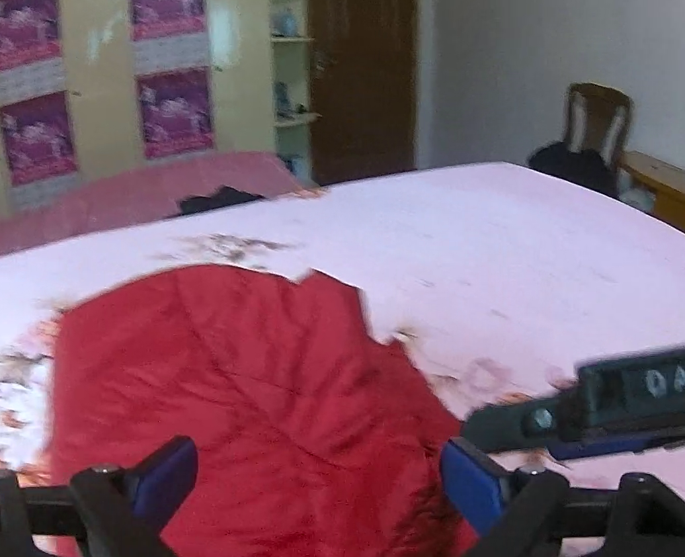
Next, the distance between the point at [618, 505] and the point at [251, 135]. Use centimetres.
Best guess: 267.1 centimetres.
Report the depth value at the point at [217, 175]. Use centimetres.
184.6 centimetres.
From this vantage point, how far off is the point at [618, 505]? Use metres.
That's 0.075 metres.
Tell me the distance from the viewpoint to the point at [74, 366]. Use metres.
The camera is 0.257 metres from the point at [74, 366].
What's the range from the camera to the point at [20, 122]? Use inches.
The camera is 78.1 inches from the point at [20, 122].
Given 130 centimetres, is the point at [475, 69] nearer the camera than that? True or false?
False.
